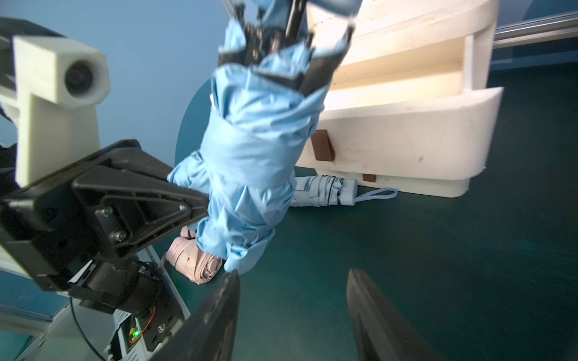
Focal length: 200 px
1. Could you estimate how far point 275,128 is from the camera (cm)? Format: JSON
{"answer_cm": 9.2}
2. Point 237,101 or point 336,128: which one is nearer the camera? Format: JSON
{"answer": "point 237,101"}
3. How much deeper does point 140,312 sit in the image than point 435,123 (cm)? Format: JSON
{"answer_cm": 25.3}
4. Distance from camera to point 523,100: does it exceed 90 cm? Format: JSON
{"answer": false}
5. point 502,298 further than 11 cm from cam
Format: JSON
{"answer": true}
